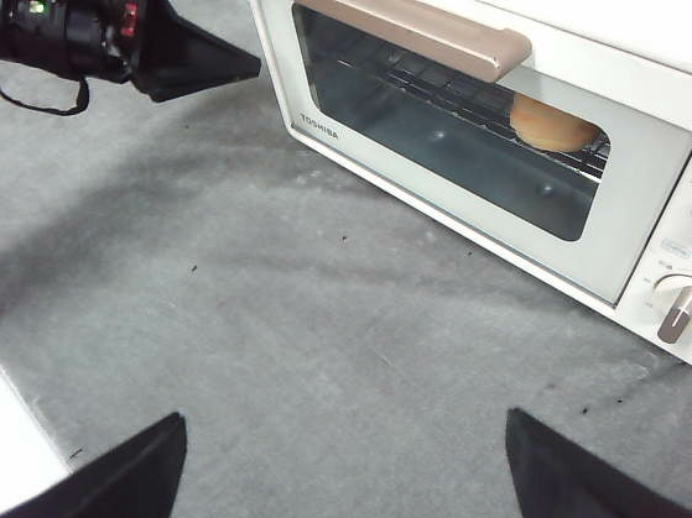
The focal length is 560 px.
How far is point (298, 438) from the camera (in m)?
0.36
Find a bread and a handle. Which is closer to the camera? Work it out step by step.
Bread: at (542, 126), depth ≈ 32.4 cm
Handle: at (479, 50), depth ≈ 24.5 cm
Compare the depths: 24.5 < 32.4
Answer: handle
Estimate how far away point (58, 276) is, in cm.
46.0
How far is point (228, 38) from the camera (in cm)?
61.1
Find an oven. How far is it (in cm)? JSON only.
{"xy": [565, 148], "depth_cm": 32.1}
